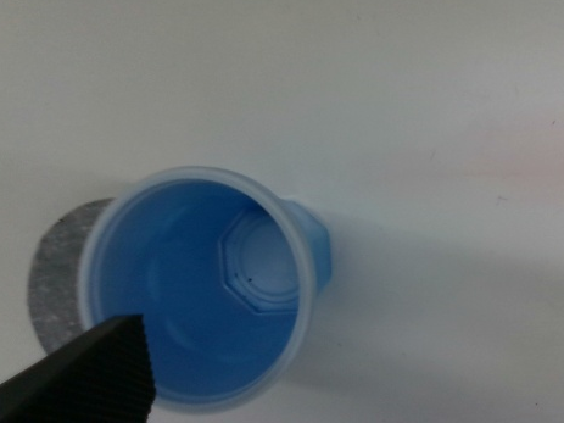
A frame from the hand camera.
How big is the sideways gap from the hand to the cup at column 202, row 302, and which way?
[A] right: 0.071 m [B] left: 0.071 m
-> B
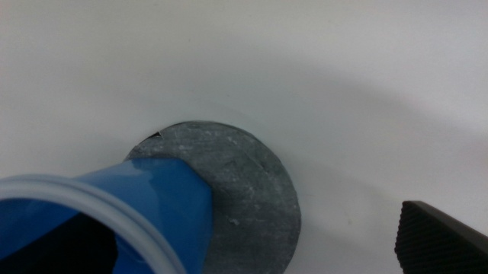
How big is the sideways gap from the hand to the cup at column 145, row 205, and which way?
[A] left: 0.042 m [B] right: 0.042 m
-> A
